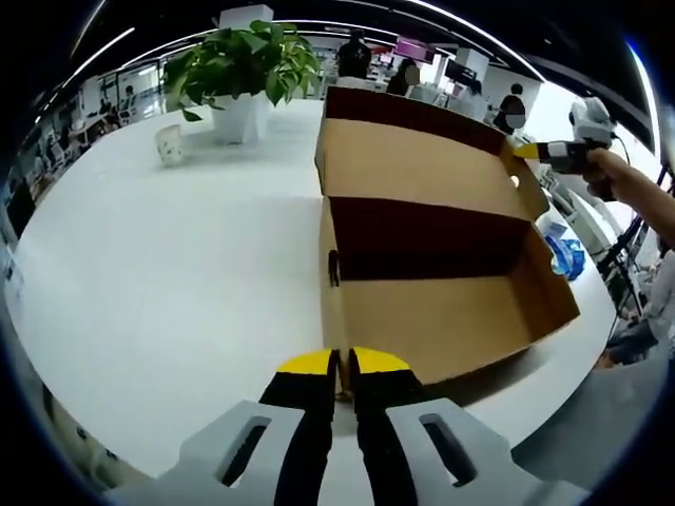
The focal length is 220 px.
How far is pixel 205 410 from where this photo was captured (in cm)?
12.7

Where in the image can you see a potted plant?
(240,70)

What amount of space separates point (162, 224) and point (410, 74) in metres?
2.851

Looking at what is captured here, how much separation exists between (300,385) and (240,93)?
1.593ft

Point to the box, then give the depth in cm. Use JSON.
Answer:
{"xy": [443, 316], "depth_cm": 21.0}

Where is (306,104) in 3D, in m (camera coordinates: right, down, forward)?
(-0.160, -0.601, 0.766)

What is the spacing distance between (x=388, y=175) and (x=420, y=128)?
126 mm

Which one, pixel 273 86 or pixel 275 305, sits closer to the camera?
pixel 275 305

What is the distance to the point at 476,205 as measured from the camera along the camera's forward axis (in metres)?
0.212

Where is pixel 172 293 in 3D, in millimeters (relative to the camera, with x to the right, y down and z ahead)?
(-193, 48, 191)

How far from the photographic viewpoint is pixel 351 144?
0.221m

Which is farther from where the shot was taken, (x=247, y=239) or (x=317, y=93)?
(x=317, y=93)

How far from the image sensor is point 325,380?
80 mm

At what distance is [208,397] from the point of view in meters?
0.136

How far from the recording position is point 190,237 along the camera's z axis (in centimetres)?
24.4

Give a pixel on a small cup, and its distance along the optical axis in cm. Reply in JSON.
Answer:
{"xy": [169, 144], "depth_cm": 32.1}

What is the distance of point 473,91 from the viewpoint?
2.572m

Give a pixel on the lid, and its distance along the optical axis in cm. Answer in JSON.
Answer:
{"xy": [422, 163], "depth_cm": 22.4}

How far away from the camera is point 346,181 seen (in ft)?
0.638

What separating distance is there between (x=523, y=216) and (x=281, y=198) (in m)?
0.353

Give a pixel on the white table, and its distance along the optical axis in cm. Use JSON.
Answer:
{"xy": [157, 274], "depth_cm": 19.9}
